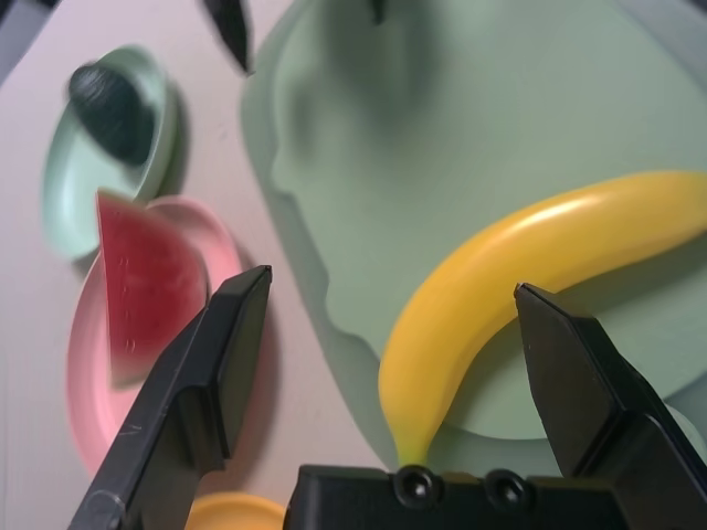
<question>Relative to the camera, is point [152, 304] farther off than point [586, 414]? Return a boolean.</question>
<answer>true</answer>
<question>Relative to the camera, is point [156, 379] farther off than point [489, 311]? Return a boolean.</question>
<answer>false</answer>
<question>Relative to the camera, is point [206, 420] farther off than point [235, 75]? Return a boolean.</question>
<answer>false</answer>
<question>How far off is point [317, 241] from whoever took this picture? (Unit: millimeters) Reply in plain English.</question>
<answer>Estimated at 259mm.</answer>
